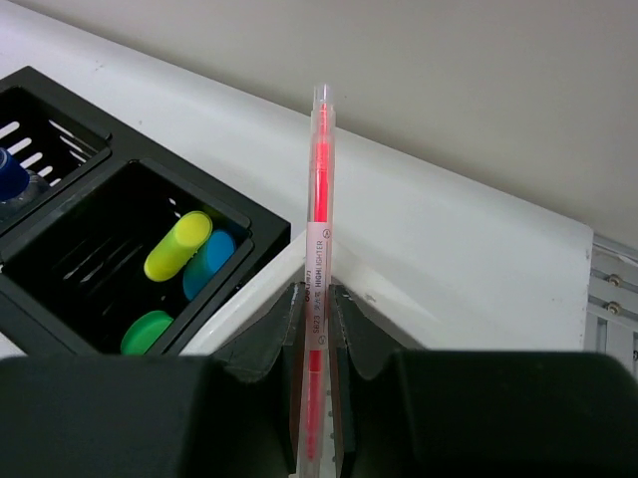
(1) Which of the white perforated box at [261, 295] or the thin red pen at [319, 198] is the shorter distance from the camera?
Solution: the thin red pen
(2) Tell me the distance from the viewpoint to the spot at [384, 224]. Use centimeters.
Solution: 34.3 cm
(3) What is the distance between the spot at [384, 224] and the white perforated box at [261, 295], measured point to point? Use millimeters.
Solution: 201 mm
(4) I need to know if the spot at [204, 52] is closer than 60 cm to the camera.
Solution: yep
